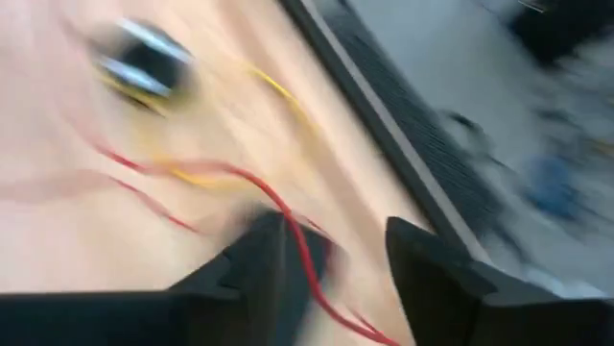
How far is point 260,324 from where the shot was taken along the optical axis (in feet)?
0.25

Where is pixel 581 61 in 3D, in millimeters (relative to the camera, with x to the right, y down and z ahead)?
(1678, -690, 1888)

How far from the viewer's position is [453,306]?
0.220 ft

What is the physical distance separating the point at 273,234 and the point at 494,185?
160.9 cm

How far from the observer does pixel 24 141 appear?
0.25 m

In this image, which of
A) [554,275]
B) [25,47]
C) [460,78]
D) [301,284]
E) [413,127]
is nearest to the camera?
[301,284]

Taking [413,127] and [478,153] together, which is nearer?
[413,127]

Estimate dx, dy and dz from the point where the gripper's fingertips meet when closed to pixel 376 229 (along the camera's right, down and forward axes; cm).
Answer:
(6.1, 3.9, 21.7)

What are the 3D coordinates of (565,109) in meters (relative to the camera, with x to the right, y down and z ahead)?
(1.525, -0.388, 1.823)

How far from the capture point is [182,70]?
0.29 meters

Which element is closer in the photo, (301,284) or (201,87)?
(301,284)

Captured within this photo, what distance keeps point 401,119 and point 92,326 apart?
25.57 inches

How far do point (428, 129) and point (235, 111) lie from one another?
18.38 inches

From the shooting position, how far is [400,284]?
9.3cm

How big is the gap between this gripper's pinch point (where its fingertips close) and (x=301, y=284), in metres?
0.15

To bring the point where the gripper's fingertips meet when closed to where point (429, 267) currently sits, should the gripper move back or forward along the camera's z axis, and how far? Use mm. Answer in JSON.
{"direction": "back", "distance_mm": 32}

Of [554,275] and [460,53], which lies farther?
[460,53]

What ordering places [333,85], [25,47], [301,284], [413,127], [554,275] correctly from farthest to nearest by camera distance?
[554,275] > [413,127] > [333,85] > [25,47] > [301,284]

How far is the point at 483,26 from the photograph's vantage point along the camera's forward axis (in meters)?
1.87

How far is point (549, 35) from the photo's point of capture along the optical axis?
1.78 m

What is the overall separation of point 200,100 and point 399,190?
0.23 m

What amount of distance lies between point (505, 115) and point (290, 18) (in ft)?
5.43

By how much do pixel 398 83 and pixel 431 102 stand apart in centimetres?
93.4

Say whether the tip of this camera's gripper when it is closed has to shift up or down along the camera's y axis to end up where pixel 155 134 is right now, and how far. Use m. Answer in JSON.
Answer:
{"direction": "up", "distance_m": 0.056}

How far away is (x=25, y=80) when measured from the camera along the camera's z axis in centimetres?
26.5

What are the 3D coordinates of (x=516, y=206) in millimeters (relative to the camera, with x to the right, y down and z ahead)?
(963, 146, 1425)

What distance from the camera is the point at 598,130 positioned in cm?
186.2
